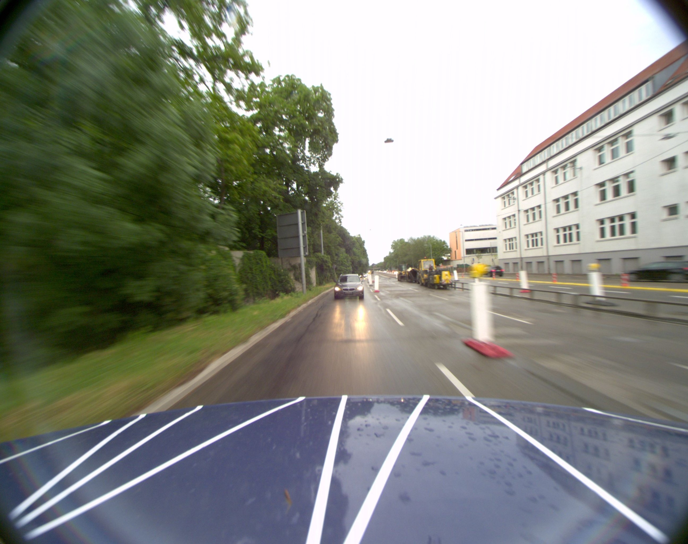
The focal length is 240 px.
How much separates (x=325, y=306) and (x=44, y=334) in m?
8.67

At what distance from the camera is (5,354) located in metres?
4.79

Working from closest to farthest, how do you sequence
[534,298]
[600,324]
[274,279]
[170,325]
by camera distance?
[170,325] → [600,324] → [534,298] → [274,279]

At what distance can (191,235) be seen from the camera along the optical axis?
5.59m

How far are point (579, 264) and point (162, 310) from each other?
128 feet

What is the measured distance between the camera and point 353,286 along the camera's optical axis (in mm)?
14984

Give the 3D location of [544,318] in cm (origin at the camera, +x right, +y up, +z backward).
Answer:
(671, -147, -815)

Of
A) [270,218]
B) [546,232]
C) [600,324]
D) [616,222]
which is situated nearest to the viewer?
[600,324]

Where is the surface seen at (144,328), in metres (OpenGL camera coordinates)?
(-5.14, -1.37, -6.19)

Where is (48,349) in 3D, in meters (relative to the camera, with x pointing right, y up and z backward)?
(-6.26, -1.58, -5.09)

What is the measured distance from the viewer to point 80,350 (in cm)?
654

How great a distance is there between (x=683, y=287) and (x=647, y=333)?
51.3 feet

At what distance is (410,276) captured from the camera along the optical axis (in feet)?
103

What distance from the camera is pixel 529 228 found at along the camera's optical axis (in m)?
36.2

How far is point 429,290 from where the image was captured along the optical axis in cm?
2065

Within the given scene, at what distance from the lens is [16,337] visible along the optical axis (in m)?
4.81

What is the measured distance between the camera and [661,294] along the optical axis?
36.4 ft

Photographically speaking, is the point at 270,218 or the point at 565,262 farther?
the point at 565,262

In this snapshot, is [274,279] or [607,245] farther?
[607,245]

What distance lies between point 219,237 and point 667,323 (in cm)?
1287

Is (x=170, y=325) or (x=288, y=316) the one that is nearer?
(x=170, y=325)

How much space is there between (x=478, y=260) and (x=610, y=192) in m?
46.3

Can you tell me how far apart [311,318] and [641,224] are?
31.0 metres
